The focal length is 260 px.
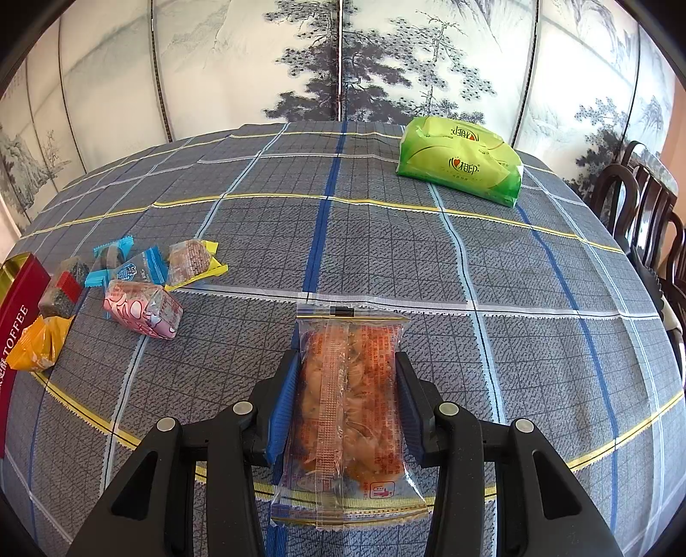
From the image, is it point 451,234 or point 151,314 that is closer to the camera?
point 151,314

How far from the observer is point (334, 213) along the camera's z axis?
20.9 centimetres

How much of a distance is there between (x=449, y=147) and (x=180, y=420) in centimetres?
30.3

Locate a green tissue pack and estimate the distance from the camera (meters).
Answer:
(460, 164), 0.220 meters

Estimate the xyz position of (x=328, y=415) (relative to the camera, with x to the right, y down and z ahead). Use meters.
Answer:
(-0.006, 0.049, 0.095)

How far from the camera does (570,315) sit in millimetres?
147

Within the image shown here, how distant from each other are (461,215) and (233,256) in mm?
195

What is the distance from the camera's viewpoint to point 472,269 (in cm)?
17.3

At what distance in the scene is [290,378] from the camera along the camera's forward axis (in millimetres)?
98

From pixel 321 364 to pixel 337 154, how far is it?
0.276 m

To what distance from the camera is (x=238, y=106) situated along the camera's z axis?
1.630 feet

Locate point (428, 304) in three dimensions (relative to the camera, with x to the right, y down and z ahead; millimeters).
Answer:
(51, 8, 153)

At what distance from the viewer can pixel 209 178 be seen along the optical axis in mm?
265

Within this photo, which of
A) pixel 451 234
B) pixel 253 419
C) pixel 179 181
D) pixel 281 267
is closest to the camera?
pixel 253 419

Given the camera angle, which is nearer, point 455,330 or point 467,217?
point 455,330

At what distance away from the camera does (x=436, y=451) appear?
0.204 feet

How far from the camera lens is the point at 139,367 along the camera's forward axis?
0.119m

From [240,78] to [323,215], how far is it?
0.545 meters
